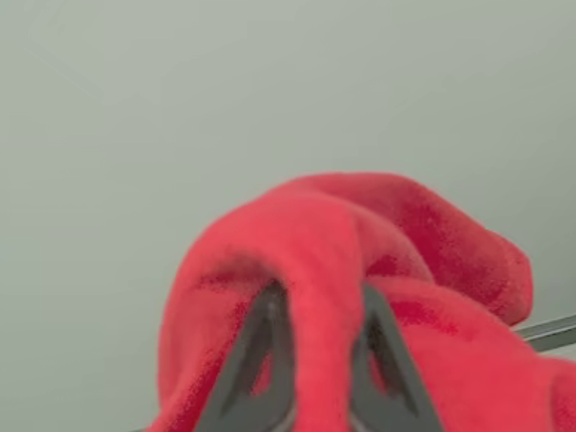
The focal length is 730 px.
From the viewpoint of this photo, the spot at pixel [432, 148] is 596 millimetres away.
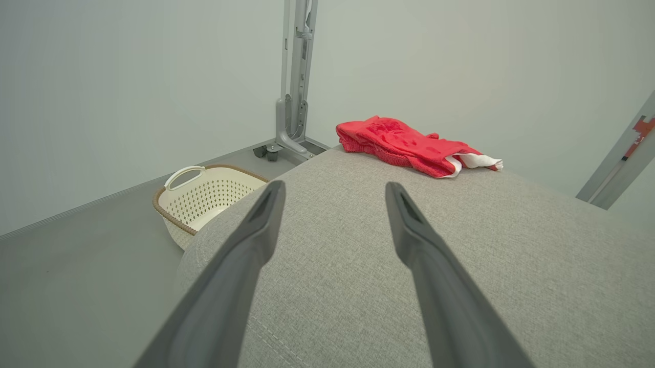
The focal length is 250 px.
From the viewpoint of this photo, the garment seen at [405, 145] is 441 millimetres away.
